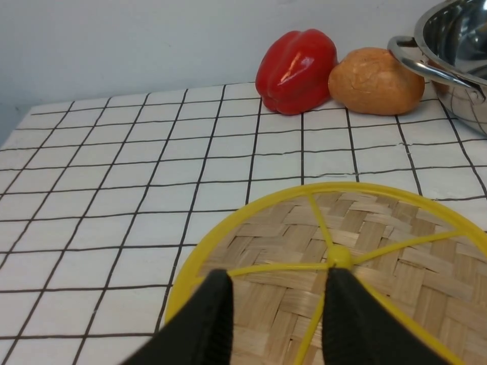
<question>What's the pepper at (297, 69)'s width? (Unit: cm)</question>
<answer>7.0 cm, roughly.</answer>
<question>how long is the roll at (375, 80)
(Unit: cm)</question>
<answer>Probably 9.0 cm.</answer>
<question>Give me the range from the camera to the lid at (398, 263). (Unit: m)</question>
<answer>Depth: 0.269 m.</answer>
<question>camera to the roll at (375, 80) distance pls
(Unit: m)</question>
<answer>Maybe 0.415 m.</answer>
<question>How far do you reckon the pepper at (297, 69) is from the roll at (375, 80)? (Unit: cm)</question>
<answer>That's roughly 7.6 cm.</answer>
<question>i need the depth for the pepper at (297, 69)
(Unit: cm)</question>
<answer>It's 44.2 cm away.</answer>
